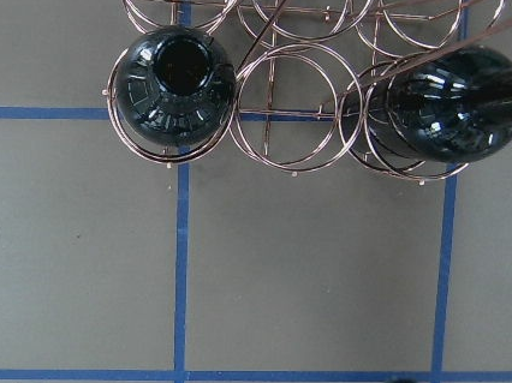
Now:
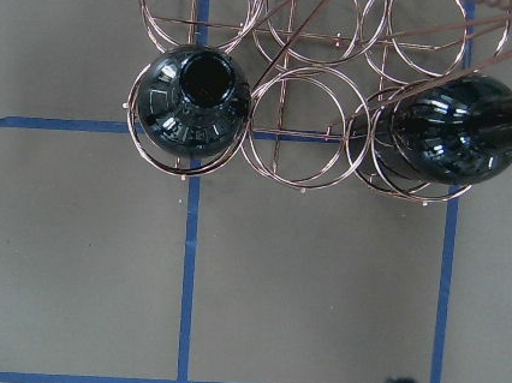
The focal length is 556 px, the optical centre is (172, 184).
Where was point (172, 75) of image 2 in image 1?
[149, 59]
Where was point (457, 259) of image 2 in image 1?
[456, 237]
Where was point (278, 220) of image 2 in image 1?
[271, 203]
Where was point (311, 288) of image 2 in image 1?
[308, 272]
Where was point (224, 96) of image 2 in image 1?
[201, 83]
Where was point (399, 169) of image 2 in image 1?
[395, 148]
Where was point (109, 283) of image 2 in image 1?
[100, 275]
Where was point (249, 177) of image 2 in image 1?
[240, 160]
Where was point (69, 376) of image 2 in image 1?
[63, 370]
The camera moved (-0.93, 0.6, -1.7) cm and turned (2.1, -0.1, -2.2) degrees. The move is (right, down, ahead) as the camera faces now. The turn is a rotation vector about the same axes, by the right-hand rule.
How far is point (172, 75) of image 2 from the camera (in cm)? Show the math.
Match in image 1: (149, 59)
Lens distortion: small
Corrected for the turn = (149, 59) rotated by (-2.1, 0.1, 2.2) degrees = (155, 79)
Shift in x = 155 − 172 = -17 px
Pixels from centre = 155 − 172 = -17 px
Depth = (focal length × move right − pixels from centre × move ahead) ÷ shift = (556 × (-0.93) − (-17) × (-1.7)) ÷ (-17) = (-517.08 − 28.9) ÷ (-17) = -545.98 ÷ (-17) = 32.1 cm
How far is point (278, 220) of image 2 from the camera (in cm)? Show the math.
Match in image 1: (271, 203)
Lens distortion: small
Corrected for the turn = (271, 203) rotated by (-2.1, 0.1, 2.2) degrees = (271, 227)
Shift in x = 271 − 278 = -7 px, too small to triangulate
Estimated depth ≈ 51.1 cm
